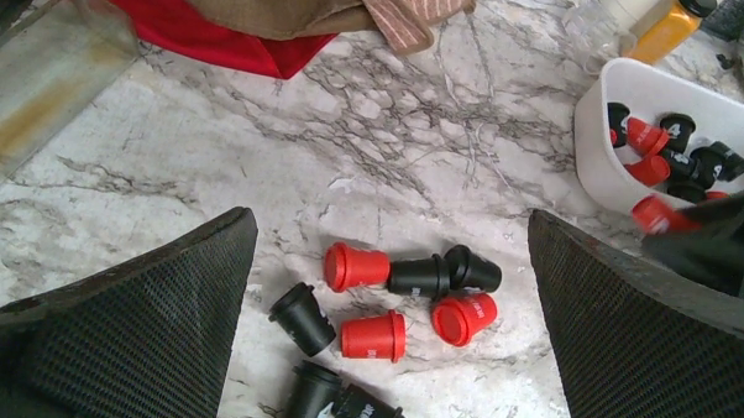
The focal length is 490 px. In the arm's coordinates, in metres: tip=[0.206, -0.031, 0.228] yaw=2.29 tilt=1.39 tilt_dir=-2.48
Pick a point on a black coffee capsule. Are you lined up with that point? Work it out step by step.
Black coffee capsule: pixel (298, 313)
Spot straight below the gripper: (290, 325)
Gap right in the picture ≈ 0.004 m
Gap up in the picture ≈ 0.007 m
Picture right, in the arm's axes = (cos(yaw), sin(yaw)) = (cos(2.29), sin(2.29)) = (-0.659, 0.752)
Picture up, in the arm's axes = (-sin(yaw), cos(yaw)) = (-0.752, -0.659)
Move = gap right × picture right + gap up × picture up = 0.004 × (-0.659, 0.752) + 0.007 × (-0.752, -0.659) = (-0.008, -0.002) m
Goal = tip + move = (0.206, -0.031) + (-0.008, -0.002) = (0.198, -0.033) m
Distance to move = √((-0.008)² + (-0.002)²) = 0.008 m
Lined up (within 0.02 m)? 0.008 < 0.02, so yes
